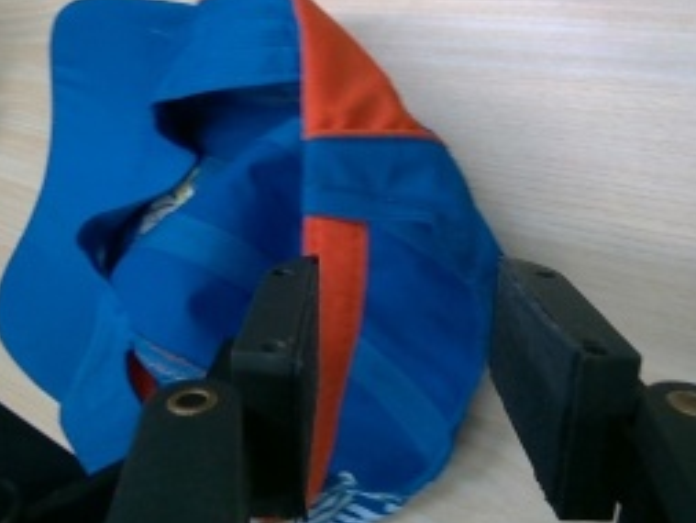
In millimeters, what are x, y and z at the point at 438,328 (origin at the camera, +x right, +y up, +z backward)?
(26, -19, -170)

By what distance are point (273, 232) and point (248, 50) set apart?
6.0cm

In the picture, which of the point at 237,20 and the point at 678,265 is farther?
the point at 237,20

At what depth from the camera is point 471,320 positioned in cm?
16.7

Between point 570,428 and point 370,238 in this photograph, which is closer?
point 570,428

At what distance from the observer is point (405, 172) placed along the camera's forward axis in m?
0.150

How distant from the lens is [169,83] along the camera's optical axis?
8.36 inches

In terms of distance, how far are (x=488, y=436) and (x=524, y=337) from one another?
9.6 cm

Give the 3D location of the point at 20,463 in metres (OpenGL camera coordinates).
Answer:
(-0.199, -0.123, -0.362)

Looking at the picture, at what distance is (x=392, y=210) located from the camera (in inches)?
5.88

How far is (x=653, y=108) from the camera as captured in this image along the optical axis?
16.9 cm

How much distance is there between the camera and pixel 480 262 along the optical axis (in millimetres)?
157

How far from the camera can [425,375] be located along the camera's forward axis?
0.565 ft

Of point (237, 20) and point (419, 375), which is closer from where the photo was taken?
point (419, 375)

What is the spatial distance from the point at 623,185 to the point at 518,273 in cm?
9.4

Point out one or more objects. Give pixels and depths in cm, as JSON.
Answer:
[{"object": "cap", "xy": [185, 144], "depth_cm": 24.5}]

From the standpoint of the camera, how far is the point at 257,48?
0.639 feet

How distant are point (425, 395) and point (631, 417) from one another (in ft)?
0.341
